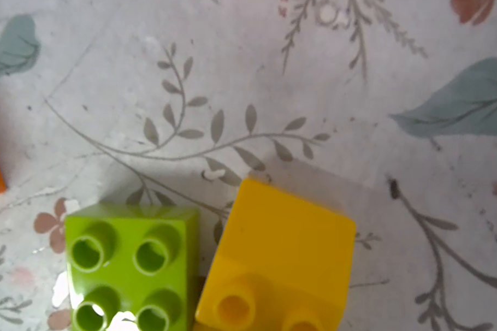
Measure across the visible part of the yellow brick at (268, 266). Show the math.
True span ≈ 3.0 cm
Endpoints: (218, 248), (346, 295)
Span in the image = √((346 − 218)² + (295 − 248)²) = 136 px
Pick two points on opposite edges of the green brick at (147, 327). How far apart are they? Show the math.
True span ≈ 3.0 cm
Endpoints: (71, 327), (190, 327)
Span in the image = 190 − 71 = 119 px
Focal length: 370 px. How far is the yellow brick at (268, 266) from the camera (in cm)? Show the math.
Distance from the camera = focal length × true span / span in the image = 370 × 3.0 / 136 = 8.2 cm
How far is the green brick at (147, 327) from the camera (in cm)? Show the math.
Distance from the camera = focal length × true span / span in the image = 370 × 3.0 / 119 = 9.3 cm
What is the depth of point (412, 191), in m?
0.105
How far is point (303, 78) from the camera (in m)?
0.102
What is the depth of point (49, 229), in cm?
11.4
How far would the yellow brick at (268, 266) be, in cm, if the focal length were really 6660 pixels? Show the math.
Distance from the camera = focal length × true span / span in the image = 6660 × 3.0 / 136 = 146.9 cm
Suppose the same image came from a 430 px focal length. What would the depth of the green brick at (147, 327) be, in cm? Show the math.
Distance from the camera = focal length × true span / span in the image = 430 × 3.0 / 119 = 10.8 cm
